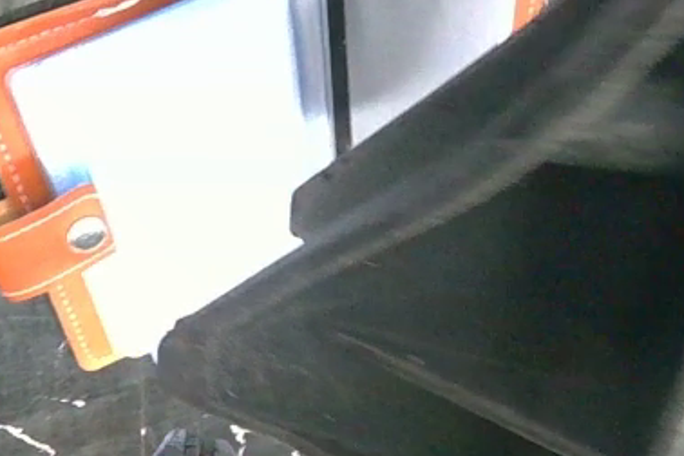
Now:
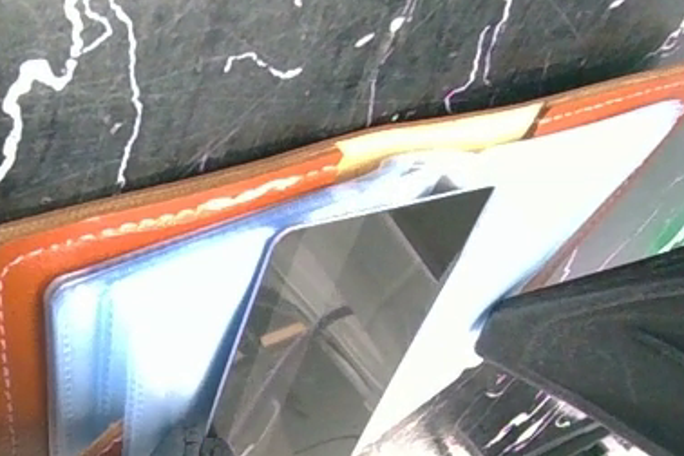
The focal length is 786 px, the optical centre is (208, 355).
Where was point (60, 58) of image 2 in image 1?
out of view
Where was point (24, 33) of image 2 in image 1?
out of view
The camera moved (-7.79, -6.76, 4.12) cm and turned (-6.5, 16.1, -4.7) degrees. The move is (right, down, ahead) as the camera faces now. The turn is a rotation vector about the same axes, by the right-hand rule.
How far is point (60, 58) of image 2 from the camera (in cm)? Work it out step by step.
Same point in image 1: out of view, so can't triangulate
Depth ~ 8.3 cm
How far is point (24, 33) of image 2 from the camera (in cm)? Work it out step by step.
Same point in image 1: out of view, so can't triangulate
Depth ~ 7.9 cm
